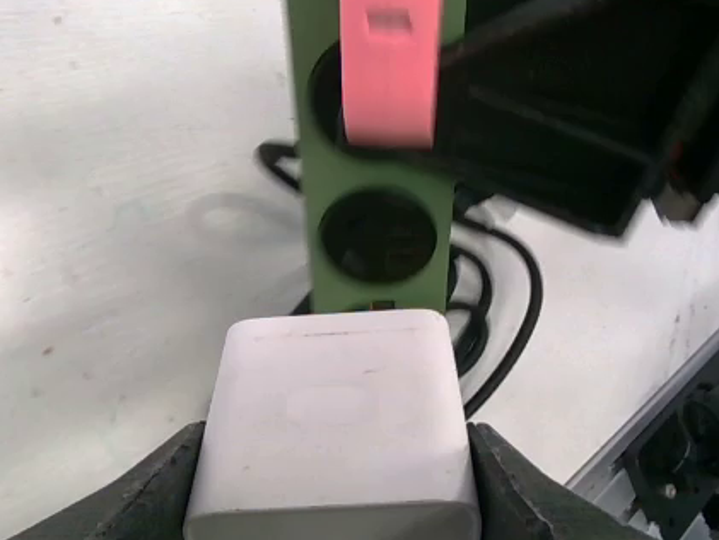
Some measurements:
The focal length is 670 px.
Query: Could you tell me how far apart the spot at <43, 226> and the spot at <431, 445> really are? Reply in plain English.
Result: About 19.2 cm.
Query: Which is closer to where the photo was taken from, the spot at <43, 226> or the spot at <163, 463>? Reply in plain English.
Result: The nearer one is the spot at <163, 463>.
Query: i need the depth for the spot at <431, 445>
Reply in plain English.
Result: 12.1 cm, roughly.
